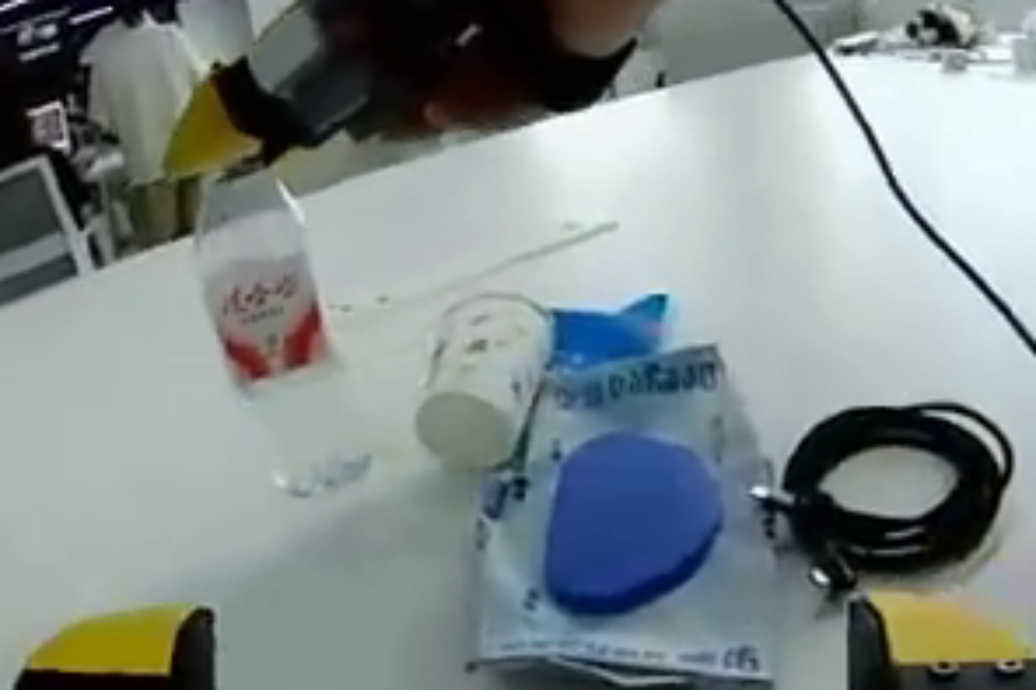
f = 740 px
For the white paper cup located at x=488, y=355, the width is 5.6cm.
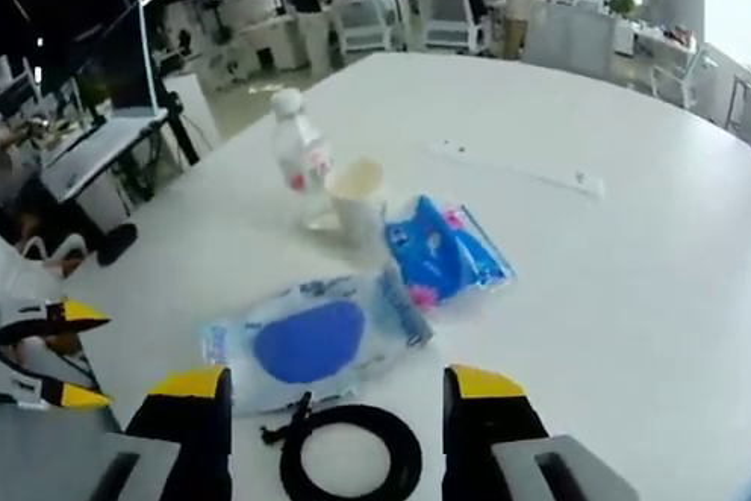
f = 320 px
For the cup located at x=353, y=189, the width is 5.6cm.
